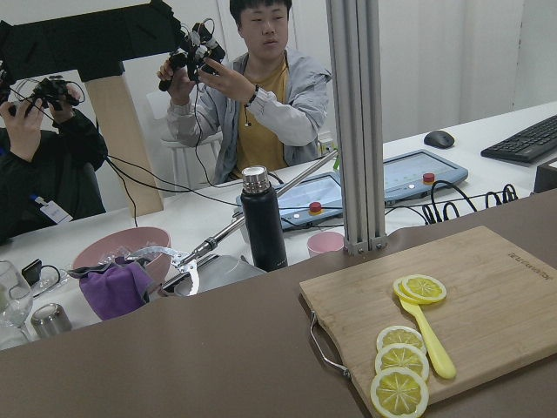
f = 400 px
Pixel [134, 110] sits 1102 mm from the camera.
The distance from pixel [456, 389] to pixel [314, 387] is 152 mm.
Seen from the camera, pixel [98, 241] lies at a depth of 879 mm.
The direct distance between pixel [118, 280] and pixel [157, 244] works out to 156 mm.
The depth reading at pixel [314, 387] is 465 mm.
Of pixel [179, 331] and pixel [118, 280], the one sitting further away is pixel [118, 280].
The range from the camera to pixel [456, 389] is 424 mm.
